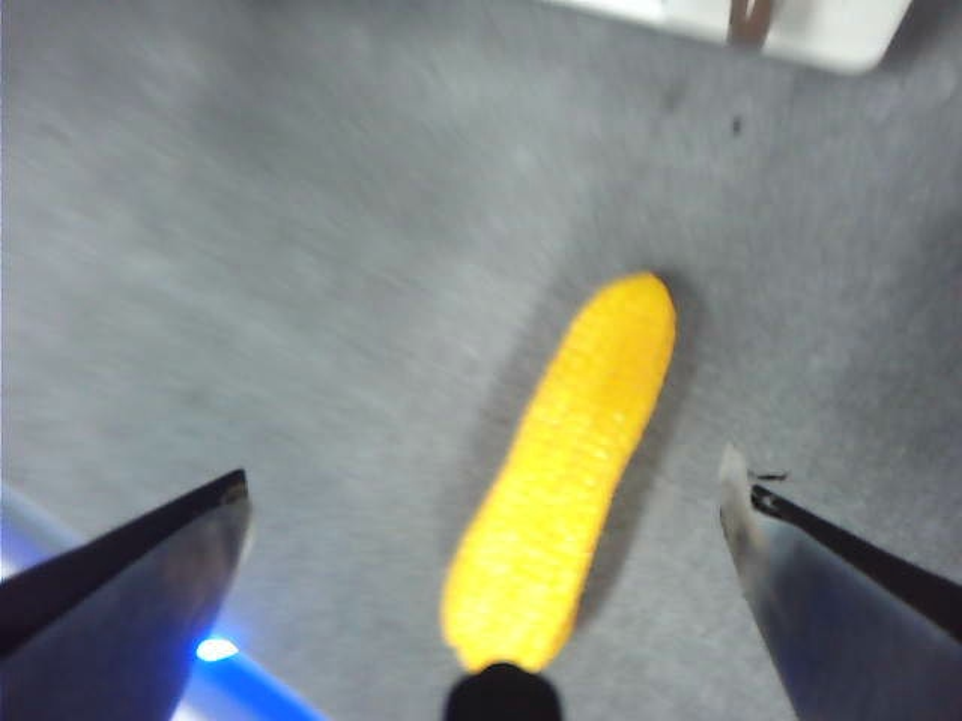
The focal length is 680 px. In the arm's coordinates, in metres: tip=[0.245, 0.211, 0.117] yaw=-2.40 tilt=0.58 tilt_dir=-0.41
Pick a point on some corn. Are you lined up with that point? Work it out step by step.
Corn: at (522, 559)
Spot straight below the gripper: (554, 480)
Offset right in the image ≈ -0.010 m
Offset up in the image ≈ -0.023 m
Image right, in the arm's axes = (cos(yaw), sin(yaw)) = (cos(-2.40), sin(-2.40)) = (-0.737, -0.675)
Image up, in the arm's axes = (-sin(yaw), cos(yaw)) = (0.675, -0.737)
Move = offset right * image right + offset up * image up = -0.010 * (-0.737, -0.675) + (-0.023) * (0.675, -0.737) = (-0.008, 0.024) m
Goal = tip + move = (0.245, 0.211) + (-0.008, 0.024) = (0.237, 0.235) m
Length of the move = sqrt((-0.008)^2 + 0.024^2) = 0.025 m
Lined up (within 0.02 m)? 0.025 >= 0.02, so no
